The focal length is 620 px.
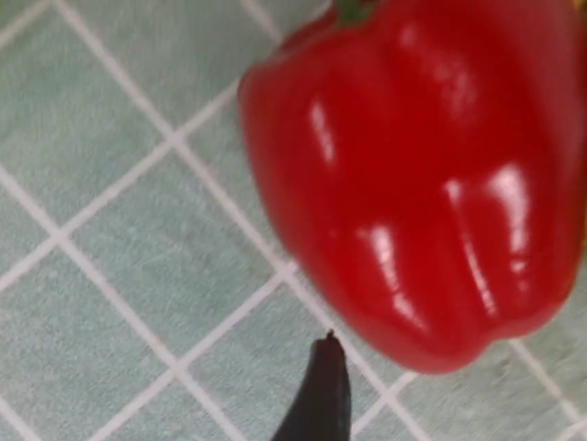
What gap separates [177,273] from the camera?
0.172 metres

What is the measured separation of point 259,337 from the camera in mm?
176

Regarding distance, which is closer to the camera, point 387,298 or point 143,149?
point 387,298

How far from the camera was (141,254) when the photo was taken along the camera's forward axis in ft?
0.558

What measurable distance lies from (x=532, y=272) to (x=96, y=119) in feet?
0.379

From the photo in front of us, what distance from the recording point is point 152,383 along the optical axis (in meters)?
0.171

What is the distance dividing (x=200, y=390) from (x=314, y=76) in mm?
98

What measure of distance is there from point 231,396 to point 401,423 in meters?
0.052

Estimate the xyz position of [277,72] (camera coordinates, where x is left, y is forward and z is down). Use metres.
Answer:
(0.003, 0.125, -0.030)

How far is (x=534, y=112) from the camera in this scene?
0.118 m

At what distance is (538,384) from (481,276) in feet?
0.279

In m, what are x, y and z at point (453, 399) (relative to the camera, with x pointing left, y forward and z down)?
(-0.048, 0.187, 0.054)

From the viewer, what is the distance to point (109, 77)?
0.168 metres

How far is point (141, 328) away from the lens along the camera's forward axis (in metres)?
0.170

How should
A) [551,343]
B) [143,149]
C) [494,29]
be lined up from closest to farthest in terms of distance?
[494,29], [143,149], [551,343]

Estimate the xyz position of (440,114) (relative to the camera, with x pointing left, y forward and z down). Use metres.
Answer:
(-0.027, 0.116, -0.020)

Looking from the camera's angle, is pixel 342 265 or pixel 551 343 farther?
pixel 551 343

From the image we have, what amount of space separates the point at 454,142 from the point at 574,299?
0.339 ft

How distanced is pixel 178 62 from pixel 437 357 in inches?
4.05

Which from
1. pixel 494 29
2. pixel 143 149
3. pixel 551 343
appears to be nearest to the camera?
pixel 494 29

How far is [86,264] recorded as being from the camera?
0.550 feet

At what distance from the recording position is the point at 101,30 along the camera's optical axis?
0.549 feet

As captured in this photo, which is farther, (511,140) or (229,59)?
(229,59)
